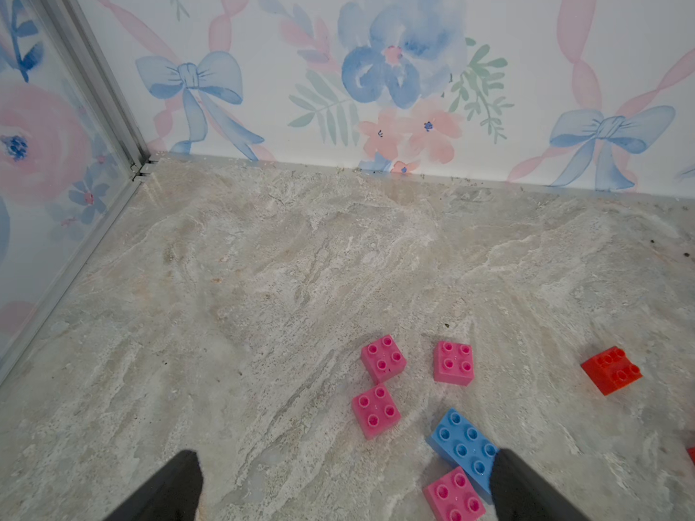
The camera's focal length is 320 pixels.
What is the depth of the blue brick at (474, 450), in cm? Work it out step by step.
Actual span ≈ 3.1 cm
Endpoints: (460, 465), (487, 439)
Span in the image = √((487 - 460)² + (465 - 439)²) = 37 px
Depth = focal length · actual span / span in the image = 320 · 3.1 / 37 = 26.8 cm
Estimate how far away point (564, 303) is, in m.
0.366
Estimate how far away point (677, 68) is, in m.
0.381
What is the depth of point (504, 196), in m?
0.466
